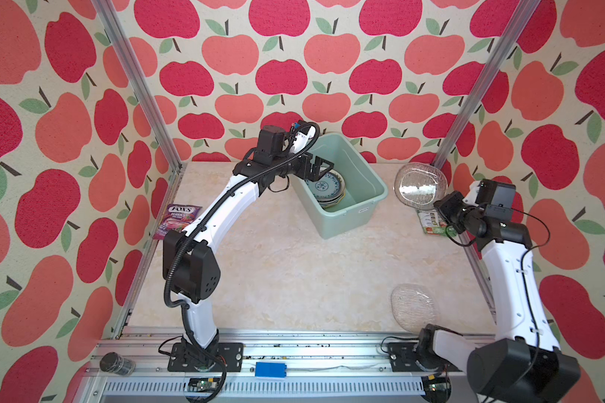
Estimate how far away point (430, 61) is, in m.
0.924
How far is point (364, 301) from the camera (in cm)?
85.9
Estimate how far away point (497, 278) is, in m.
0.480
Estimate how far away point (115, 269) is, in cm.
84.8
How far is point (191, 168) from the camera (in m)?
1.237
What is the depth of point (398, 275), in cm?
91.1
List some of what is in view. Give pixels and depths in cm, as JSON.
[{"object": "cream plate with bamboo", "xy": [338, 200], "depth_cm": 107.3}, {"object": "clear textured glass plate", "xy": [400, 300], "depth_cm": 85.4}, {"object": "mint green plastic bin", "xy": [365, 187], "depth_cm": 98.7}]
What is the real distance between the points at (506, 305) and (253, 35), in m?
0.936
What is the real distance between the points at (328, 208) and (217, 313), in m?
0.538
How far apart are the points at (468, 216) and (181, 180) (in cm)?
106.3
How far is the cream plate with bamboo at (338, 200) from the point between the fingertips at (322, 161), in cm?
31.5
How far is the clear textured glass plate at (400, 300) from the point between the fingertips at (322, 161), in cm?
50.3
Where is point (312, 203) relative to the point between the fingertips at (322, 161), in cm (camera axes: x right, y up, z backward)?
-2.3, -12.5, -6.8
